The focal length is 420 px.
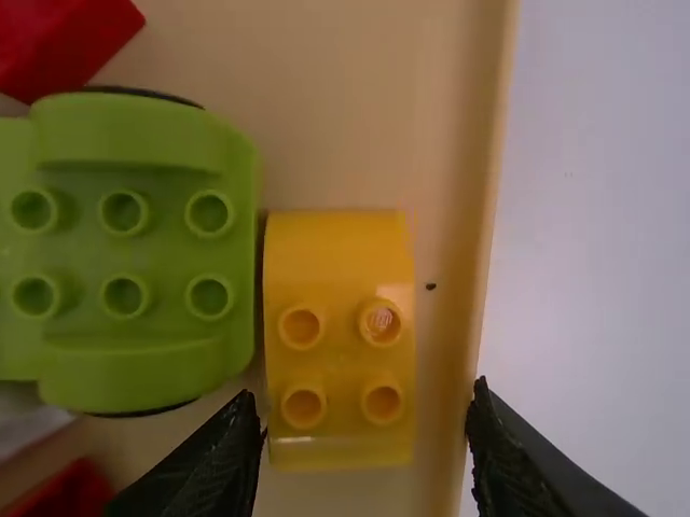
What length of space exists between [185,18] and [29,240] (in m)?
0.061

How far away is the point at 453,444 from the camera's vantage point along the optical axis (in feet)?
0.368

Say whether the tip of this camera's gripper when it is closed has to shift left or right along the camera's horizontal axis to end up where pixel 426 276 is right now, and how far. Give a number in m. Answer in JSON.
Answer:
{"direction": "right", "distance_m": 0.018}

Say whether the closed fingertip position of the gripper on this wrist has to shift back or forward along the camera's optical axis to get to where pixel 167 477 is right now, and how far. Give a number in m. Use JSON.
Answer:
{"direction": "back", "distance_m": 0.035}

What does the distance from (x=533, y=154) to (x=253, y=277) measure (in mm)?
79

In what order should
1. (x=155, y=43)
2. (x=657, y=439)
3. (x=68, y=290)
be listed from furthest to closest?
(x=657, y=439) > (x=155, y=43) > (x=68, y=290)

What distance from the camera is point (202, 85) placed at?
0.100 meters

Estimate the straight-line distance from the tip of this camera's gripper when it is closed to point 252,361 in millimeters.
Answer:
30

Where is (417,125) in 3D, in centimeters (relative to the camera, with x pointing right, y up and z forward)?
(1.6, 3.4, 10.5)

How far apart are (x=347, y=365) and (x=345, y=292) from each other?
0.015 metres

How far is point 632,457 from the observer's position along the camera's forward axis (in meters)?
0.119

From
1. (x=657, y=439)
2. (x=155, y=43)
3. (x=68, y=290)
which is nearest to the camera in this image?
(x=68, y=290)

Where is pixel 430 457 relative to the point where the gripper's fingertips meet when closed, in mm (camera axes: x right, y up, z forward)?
(20, -18, 17)

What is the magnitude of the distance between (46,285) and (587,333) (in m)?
0.128

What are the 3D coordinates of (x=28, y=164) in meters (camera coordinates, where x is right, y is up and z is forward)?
(-0.059, 0.018, 0.075)

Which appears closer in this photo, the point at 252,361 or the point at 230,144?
the point at 230,144

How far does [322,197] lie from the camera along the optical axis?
0.105 meters

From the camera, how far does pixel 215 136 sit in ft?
0.261

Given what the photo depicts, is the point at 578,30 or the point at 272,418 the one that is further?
the point at 578,30

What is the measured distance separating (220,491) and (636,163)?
0.126 metres

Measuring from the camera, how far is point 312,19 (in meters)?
0.101

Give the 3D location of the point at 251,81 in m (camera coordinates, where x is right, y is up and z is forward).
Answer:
(-0.025, 0.044, 0.101)

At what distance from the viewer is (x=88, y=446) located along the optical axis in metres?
0.106

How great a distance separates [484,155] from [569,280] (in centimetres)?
4.2

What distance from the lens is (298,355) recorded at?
0.085m

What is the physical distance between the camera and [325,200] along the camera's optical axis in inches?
4.14

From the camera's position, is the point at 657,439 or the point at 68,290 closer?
the point at 68,290
